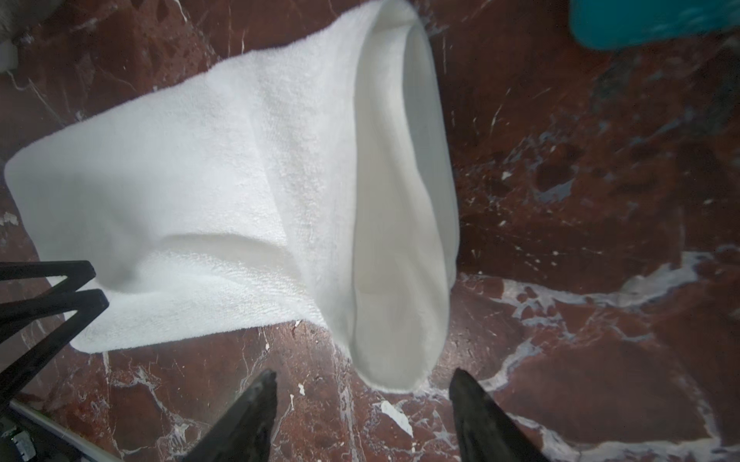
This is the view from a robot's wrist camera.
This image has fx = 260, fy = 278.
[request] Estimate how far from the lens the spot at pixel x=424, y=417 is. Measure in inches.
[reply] Its depth is about 6.7 in.
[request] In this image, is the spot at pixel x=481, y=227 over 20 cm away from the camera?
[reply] No
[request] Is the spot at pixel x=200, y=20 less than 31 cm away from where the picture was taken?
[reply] Yes
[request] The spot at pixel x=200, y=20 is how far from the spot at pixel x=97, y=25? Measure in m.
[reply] My estimate is 0.124 m.
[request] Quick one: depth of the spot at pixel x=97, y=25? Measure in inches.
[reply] The spot at pixel x=97, y=25 sits about 9.3 in away.
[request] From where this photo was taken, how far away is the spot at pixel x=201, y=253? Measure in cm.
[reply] About 19.1 cm.
